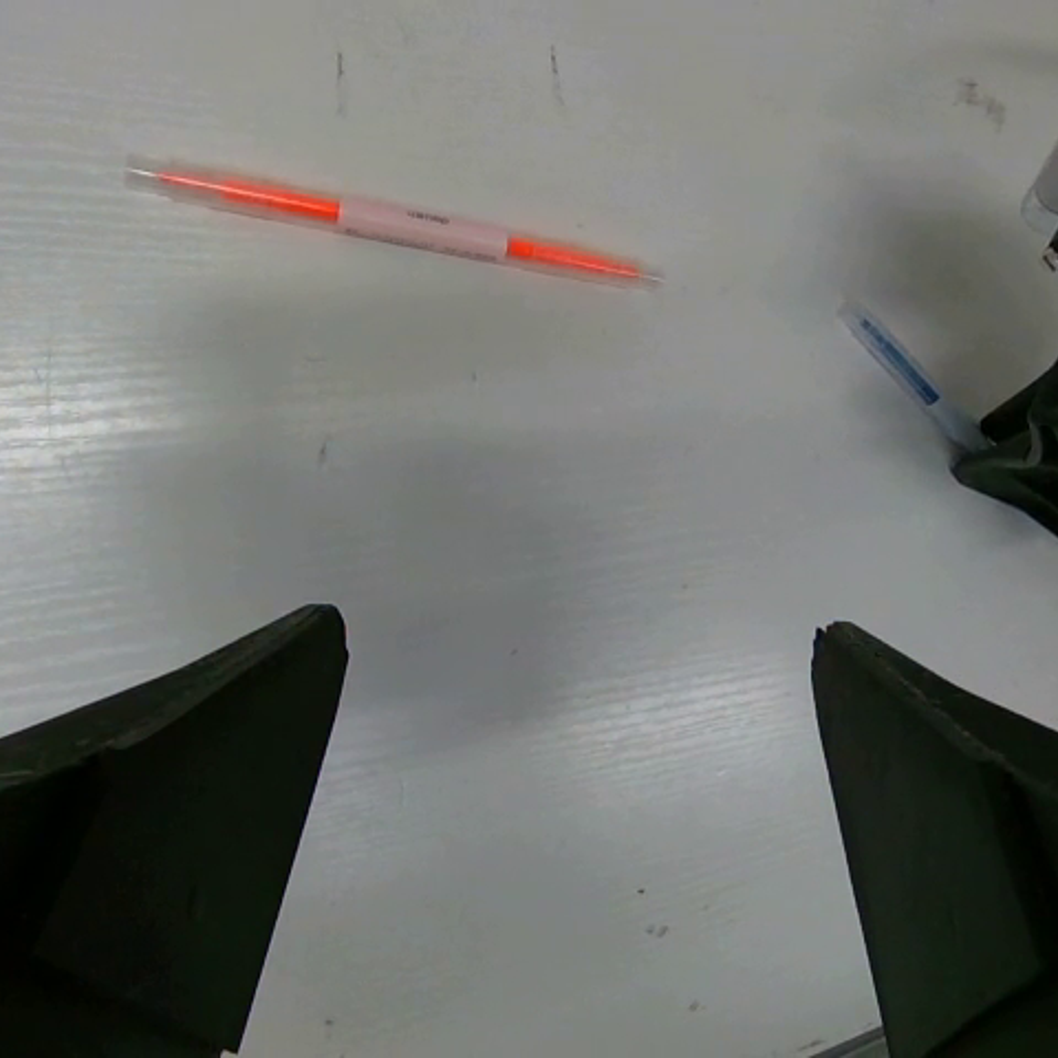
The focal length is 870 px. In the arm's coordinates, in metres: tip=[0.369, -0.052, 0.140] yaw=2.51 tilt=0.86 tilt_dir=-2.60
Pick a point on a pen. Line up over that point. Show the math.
Pen: pixel (351, 214)
Where the gripper would land: (419, 550)
Offset right in the image ≈ -0.019 m
Offset up in the image ≈ 0.095 m
Image right, in the arm's axes = (cos(yaw), sin(yaw)) = (cos(2.51), sin(2.51)) = (-0.807, 0.590)
Image up, in the arm's axes = (-sin(yaw), cos(yaw)) = (-0.590, -0.807)
Move = offset right · image right + offset up · image up = -0.019 · (-0.807, 0.590) + 0.095 · (-0.590, -0.807) = (-0.041, -0.088) m
Target = tip + move = (0.369, -0.052) + (-0.041, -0.088) = (0.328, -0.140) m
Length of the move = √((-0.041)² + (-0.088)²) = 0.097 m
Lined up already (within 0.02 m)? 0.097 ≥ 0.02, so no
